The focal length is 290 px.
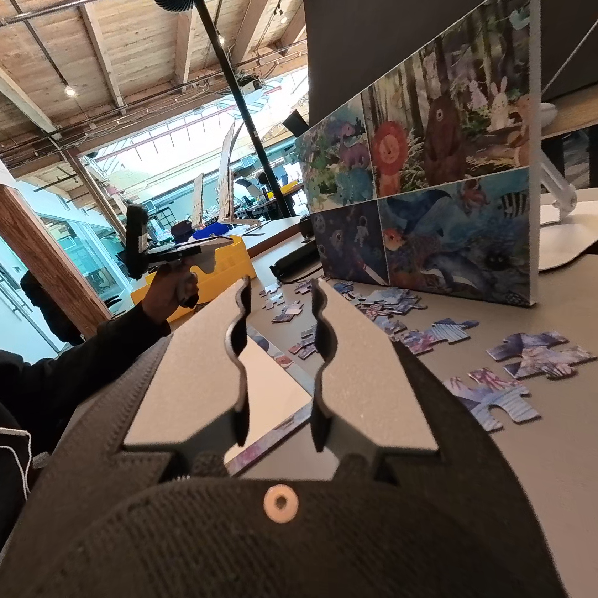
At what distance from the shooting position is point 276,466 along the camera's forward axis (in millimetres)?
205

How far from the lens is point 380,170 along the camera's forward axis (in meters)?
0.327

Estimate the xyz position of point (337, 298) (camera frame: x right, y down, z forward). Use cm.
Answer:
(1.5, 0.0, 11.6)

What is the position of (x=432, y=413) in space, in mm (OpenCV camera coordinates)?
(32, 28, 71)

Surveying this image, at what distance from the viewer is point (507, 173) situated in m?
0.228

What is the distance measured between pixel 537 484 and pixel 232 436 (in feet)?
0.522

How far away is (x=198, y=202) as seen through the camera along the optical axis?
2374mm

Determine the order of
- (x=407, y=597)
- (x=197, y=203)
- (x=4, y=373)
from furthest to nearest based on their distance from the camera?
(x=197, y=203) > (x=4, y=373) > (x=407, y=597)

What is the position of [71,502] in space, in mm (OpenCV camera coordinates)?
(-43, 38, 50)

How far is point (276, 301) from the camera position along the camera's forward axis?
1.643 ft

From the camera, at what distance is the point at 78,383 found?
0.461 metres

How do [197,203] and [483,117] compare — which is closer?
[483,117]

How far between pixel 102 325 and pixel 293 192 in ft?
12.569

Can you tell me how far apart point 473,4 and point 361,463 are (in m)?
0.358

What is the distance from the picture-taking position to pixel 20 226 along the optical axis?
1547 mm

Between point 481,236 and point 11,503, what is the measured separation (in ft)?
1.722

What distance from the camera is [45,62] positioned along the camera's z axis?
11.779 ft

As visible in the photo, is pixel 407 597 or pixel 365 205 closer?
pixel 407 597

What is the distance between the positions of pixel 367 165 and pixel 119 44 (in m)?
5.637

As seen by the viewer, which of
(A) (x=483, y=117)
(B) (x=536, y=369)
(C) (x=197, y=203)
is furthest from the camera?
(C) (x=197, y=203)

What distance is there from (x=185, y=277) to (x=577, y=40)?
526mm

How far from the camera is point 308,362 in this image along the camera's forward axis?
305mm

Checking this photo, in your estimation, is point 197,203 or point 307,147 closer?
point 307,147
